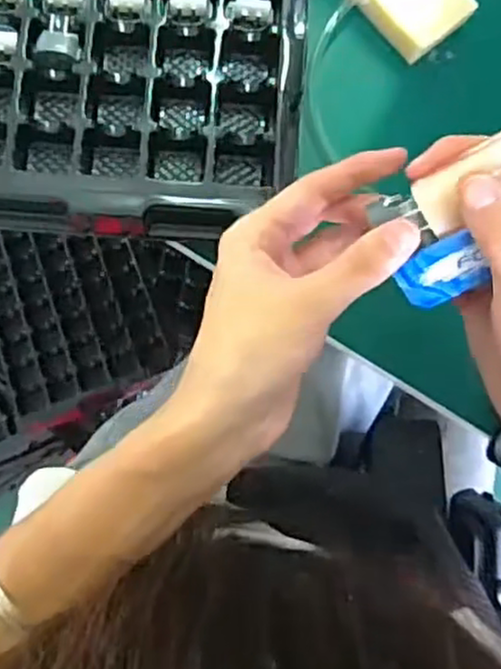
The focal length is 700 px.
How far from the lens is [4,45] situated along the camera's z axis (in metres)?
0.377

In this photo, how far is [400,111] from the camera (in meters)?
0.474

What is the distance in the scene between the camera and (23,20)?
0.379 meters

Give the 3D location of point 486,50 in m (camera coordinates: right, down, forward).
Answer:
(0.163, -0.196, 0.472)

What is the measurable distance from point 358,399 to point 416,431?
0.057 metres

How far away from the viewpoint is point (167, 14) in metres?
0.384

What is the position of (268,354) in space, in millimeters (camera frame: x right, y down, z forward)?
(6, 6, 273)

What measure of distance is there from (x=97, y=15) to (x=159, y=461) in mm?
259

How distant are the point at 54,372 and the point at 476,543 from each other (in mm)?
499

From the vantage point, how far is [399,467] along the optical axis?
0.575m

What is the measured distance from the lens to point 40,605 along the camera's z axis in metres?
0.317

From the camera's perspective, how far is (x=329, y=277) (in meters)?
0.277

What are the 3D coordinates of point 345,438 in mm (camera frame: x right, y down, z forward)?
(73, 78, 581)

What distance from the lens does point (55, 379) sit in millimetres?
834

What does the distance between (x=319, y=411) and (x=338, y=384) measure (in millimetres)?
25

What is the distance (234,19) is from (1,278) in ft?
1.916

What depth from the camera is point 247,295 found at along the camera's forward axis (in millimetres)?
276
